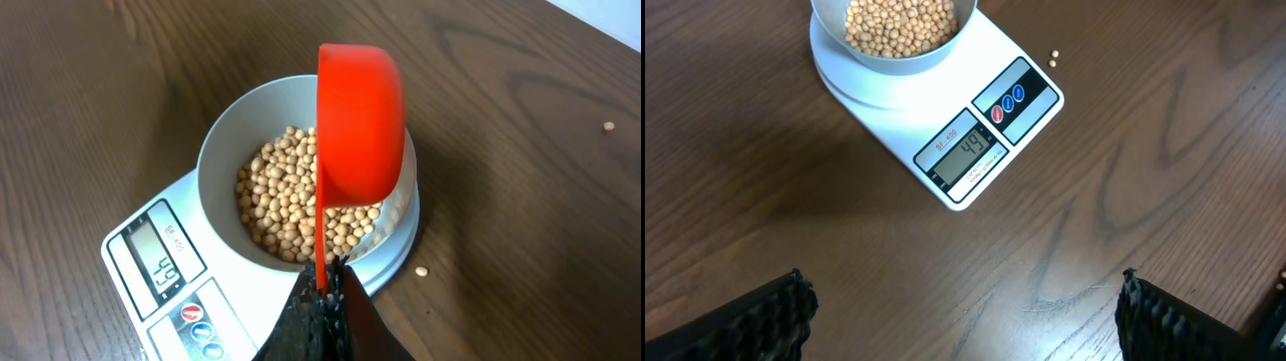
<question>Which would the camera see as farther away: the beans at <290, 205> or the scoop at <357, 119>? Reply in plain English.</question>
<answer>It's the beans.</answer>
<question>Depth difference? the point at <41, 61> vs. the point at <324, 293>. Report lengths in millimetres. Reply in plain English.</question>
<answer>263 millimetres more distance.</answer>
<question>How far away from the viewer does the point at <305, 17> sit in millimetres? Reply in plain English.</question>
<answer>The camera is 343 millimetres from the point at <305, 17>.</answer>
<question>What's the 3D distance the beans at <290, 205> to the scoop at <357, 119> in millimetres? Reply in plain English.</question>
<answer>approx 110 millimetres</answer>
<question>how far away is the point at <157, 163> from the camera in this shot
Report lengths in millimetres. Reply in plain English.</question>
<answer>Its depth is about 281 millimetres.</answer>
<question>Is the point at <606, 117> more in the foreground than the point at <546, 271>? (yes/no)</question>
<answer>no</answer>
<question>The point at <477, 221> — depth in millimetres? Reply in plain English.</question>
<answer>Its depth is about 240 millimetres.</answer>
